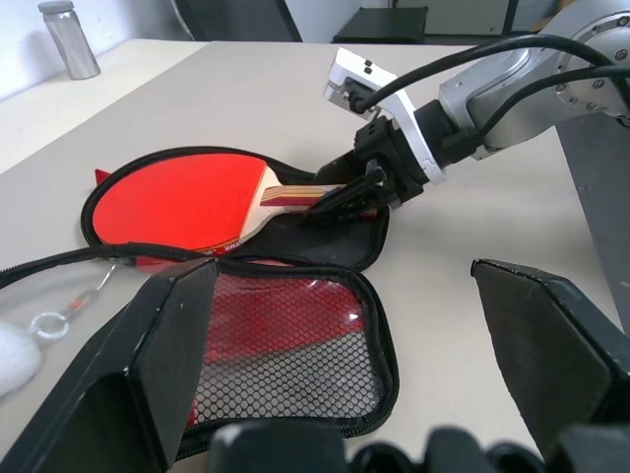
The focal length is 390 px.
closer to camera: the point at column 193, row 350 or the open case at column 296, row 247? Answer in a sentence.
Between the point at column 193, row 350 and the open case at column 296, row 247, the one more in the foreground is the point at column 193, row 350.
From this vantage point, how far off is the paddle at column 188, row 202? Answer in a sentence.
Relative to the camera, the paddle at column 188, row 202 sits at a depth of 35.9 centimeters.
What is the distance between the camera and the point at column 114, row 177? Answer in a sentence.
The camera depth at the point at column 114, row 177 is 39.6 centimeters.
Please report the distance between the lens and the point at column 482, row 262. Answer in a sentence.
Looking through the camera, the point at column 482, row 262 is about 10.1 centimeters away.
